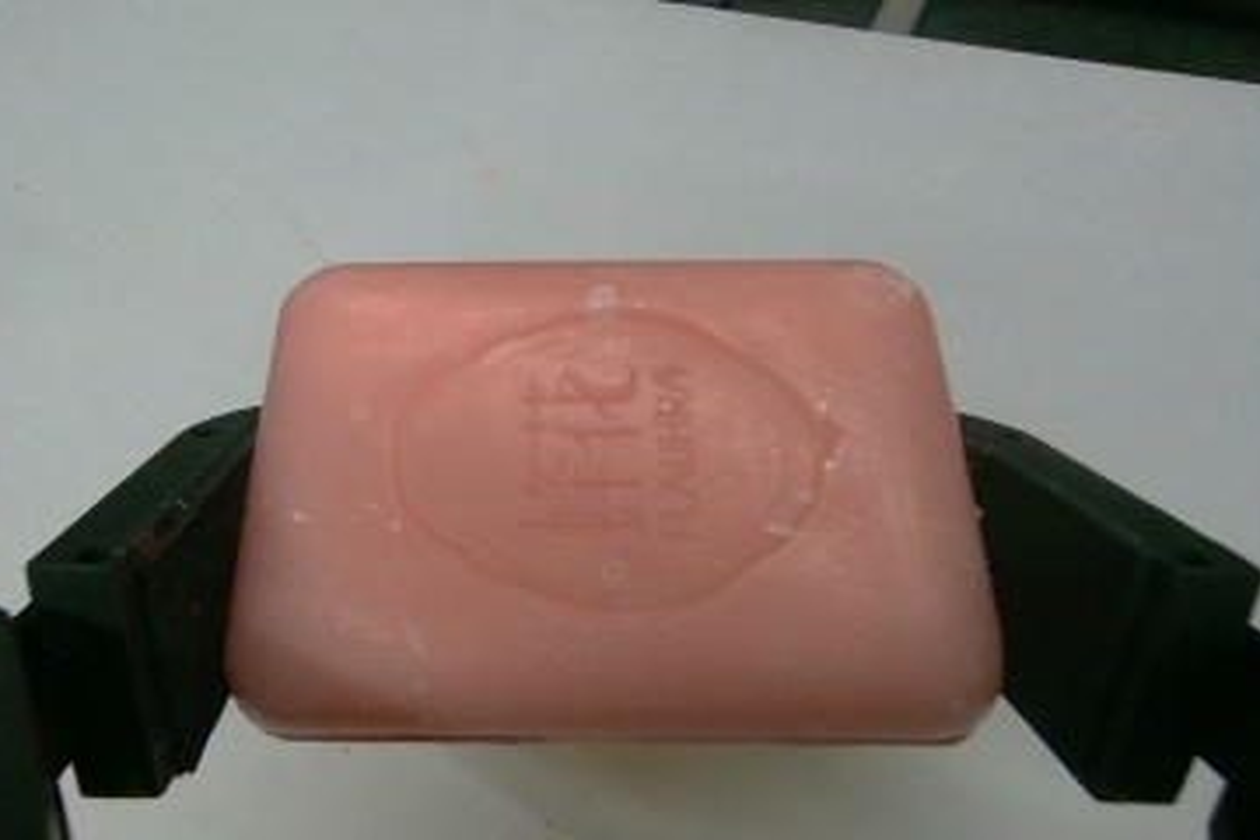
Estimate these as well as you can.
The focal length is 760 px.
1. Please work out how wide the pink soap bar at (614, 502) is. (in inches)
Best guess: 1.9 in.
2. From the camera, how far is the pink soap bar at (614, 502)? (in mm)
76 mm, roughly.
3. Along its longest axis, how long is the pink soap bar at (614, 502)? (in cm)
Around 7.4 cm long.
